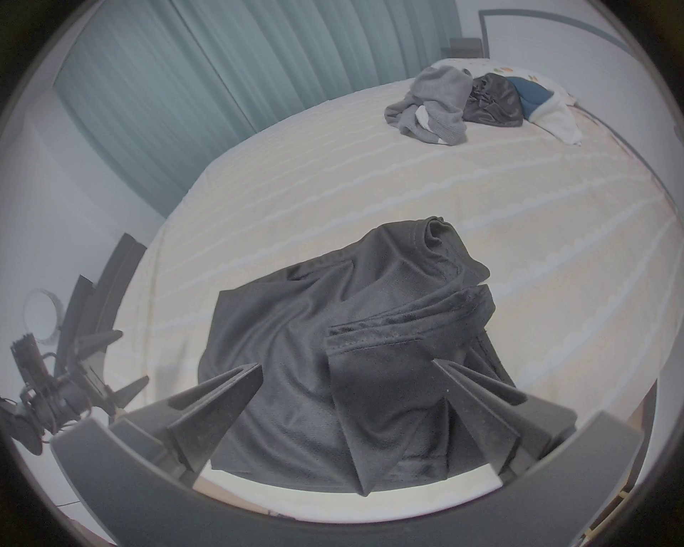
### Which is closer: the point at column 272, row 375, the point at column 451, row 227?
Options: the point at column 272, row 375 | the point at column 451, row 227
the point at column 272, row 375

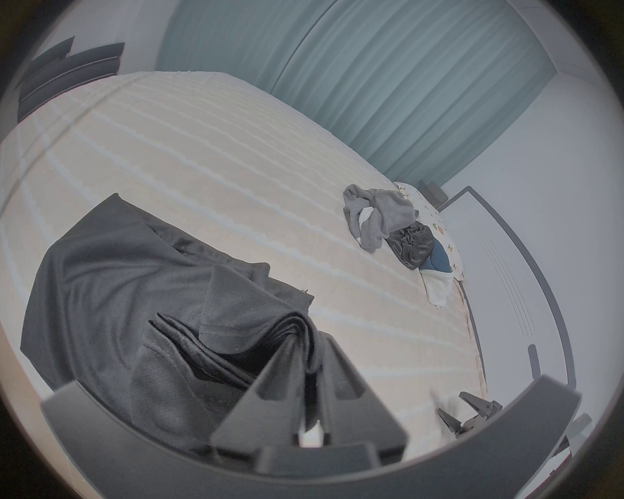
### Which is closer: the point at column 437, row 352, the point at column 355, row 115?
Options: the point at column 355, row 115 | the point at column 437, row 352
the point at column 437, row 352

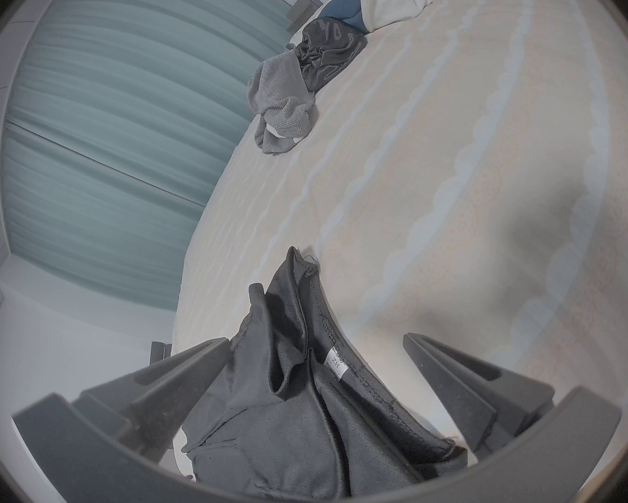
### Which is closer: the point at column 475, row 339, the point at column 200, row 160?
Options: the point at column 200, row 160 | the point at column 475, row 339
the point at column 475, row 339

